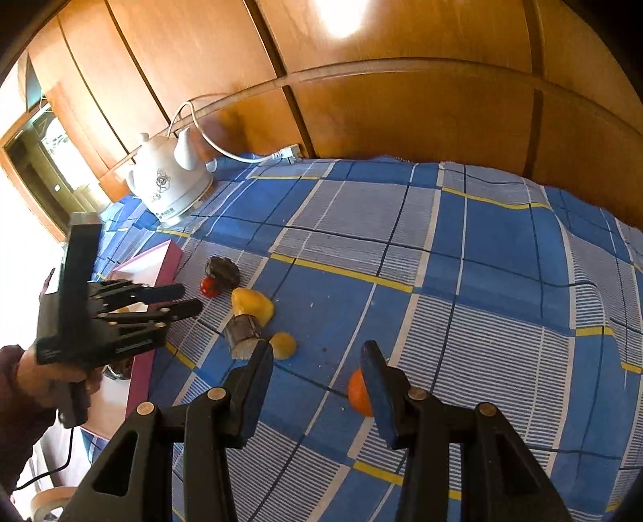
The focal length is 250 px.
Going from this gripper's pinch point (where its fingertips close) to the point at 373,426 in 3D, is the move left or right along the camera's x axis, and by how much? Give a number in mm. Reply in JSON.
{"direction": "right", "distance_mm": 42}

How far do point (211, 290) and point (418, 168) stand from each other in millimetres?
319

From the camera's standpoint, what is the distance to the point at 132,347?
0.142 meters

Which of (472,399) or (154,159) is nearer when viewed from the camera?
(472,399)

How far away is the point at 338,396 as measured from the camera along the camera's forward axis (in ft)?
0.591

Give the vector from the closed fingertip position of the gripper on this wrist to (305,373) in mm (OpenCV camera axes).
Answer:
(-11, 42, 69)

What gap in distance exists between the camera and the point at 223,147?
492 mm

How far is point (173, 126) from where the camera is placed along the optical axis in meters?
0.471

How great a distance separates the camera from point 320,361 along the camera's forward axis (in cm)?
20.2

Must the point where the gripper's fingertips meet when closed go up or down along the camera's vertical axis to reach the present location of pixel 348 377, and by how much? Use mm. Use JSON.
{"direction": "down", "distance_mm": 42}

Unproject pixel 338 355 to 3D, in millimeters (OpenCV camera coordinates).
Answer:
(18, 63, 201)

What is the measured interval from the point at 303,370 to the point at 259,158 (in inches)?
17.90

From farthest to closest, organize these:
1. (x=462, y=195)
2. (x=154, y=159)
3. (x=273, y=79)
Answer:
(x=154, y=159) → (x=273, y=79) → (x=462, y=195)

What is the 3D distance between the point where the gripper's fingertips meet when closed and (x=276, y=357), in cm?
8.8

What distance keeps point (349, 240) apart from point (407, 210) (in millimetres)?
81

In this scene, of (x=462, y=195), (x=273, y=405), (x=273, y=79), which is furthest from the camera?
(x=273, y=79)

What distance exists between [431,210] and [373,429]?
23.8 centimetres

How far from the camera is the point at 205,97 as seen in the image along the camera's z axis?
375mm

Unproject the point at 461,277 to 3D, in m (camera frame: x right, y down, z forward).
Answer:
(0.136, -0.003, 0.205)

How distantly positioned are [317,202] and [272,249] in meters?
0.092

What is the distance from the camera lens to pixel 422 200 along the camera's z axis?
10.77 inches

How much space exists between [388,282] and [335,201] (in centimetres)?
14.7

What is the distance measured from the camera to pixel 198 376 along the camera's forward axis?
21.9 centimetres

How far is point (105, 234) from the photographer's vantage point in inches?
25.37

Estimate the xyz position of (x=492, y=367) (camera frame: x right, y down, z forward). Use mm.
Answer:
(141, 70, 152)

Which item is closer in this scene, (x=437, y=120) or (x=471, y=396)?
(x=471, y=396)

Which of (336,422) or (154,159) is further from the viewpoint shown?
(154,159)
